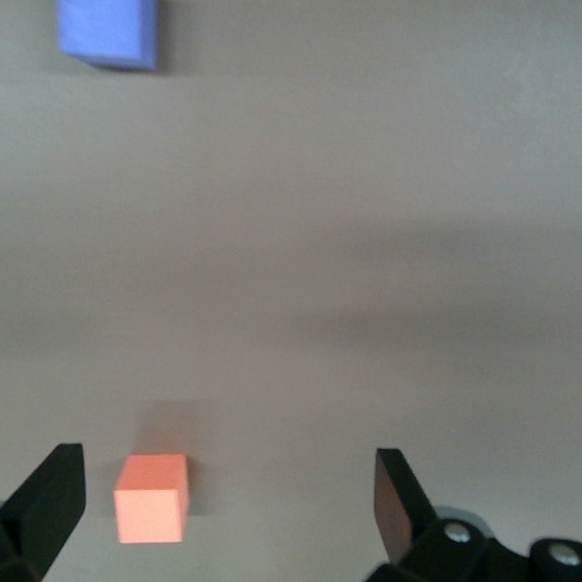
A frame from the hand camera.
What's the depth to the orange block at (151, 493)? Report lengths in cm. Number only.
48.1

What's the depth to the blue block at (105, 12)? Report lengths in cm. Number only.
36.0

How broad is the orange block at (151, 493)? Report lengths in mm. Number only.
75

